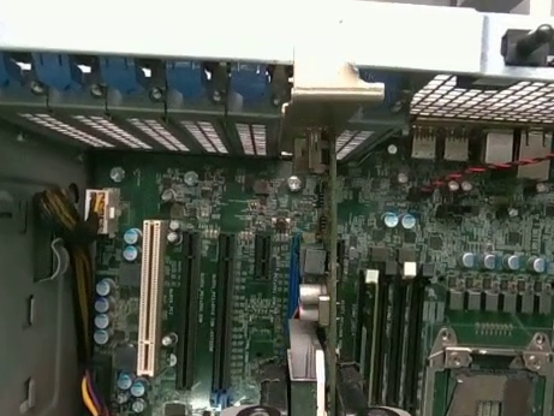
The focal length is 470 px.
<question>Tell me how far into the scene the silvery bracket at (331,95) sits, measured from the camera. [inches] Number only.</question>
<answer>4.8</answer>
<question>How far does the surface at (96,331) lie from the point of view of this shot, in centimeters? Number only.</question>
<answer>26.4</answer>
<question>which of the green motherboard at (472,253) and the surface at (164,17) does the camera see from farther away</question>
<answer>green motherboard at (472,253)</answer>
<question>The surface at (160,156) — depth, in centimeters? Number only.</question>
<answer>27.1</answer>
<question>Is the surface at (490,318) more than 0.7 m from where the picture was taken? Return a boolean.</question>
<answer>False</answer>
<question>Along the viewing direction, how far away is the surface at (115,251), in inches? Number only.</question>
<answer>10.5</answer>
